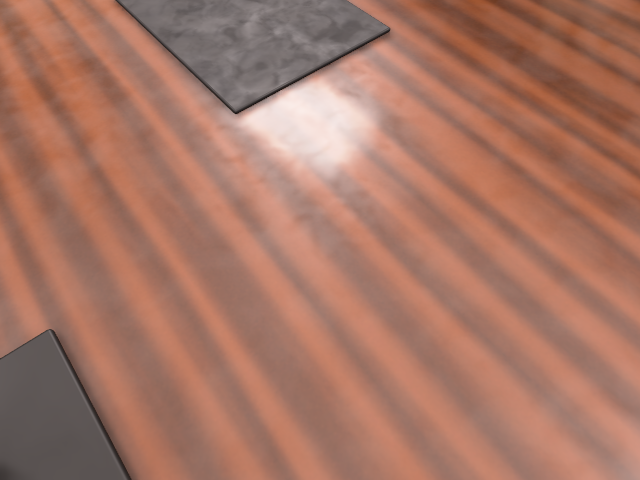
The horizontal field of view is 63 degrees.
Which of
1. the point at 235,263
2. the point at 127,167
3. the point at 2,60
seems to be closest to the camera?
the point at 235,263

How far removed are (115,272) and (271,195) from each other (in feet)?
0.497

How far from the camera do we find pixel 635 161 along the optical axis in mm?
483

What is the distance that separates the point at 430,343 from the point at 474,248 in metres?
0.096

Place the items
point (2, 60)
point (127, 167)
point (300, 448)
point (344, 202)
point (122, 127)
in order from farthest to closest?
point (2, 60) > point (122, 127) > point (127, 167) > point (344, 202) > point (300, 448)

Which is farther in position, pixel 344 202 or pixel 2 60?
pixel 2 60

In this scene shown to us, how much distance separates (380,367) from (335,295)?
0.069 m

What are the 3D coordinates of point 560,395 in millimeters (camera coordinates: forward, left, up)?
(365, -168, -108)

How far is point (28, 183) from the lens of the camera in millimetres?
510

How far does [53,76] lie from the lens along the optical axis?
0.606 m

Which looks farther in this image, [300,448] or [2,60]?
[2,60]

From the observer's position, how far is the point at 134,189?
0.498m

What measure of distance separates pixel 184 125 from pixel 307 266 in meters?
0.221

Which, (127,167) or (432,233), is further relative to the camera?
(127,167)

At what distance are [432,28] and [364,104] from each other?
0.508ft

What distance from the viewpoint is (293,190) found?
19.15 inches

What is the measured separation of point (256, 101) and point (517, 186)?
27.7cm

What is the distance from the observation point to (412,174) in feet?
1.606

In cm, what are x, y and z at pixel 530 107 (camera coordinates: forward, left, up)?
(53.2, -21.4, 13.5)

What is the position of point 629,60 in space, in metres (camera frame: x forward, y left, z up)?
(0.566, -0.335, 0.194)

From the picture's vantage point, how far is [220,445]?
358 mm

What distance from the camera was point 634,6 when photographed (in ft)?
2.040

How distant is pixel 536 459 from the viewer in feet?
1.122
